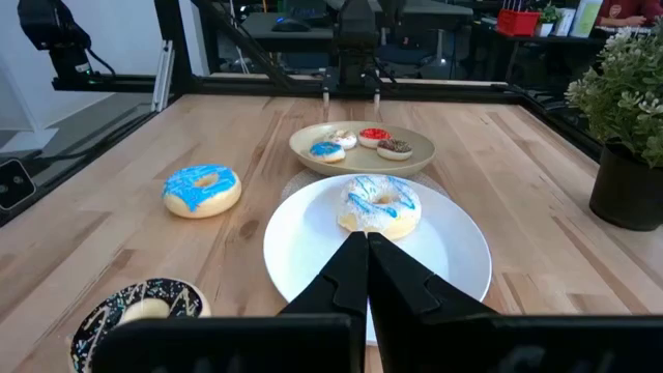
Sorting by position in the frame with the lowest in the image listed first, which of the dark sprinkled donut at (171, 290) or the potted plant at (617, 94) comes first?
the dark sprinkled donut
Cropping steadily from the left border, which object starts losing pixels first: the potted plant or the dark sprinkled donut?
the dark sprinkled donut
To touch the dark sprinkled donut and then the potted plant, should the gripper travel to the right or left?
right
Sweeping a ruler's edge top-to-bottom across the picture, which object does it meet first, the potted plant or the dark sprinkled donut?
the potted plant
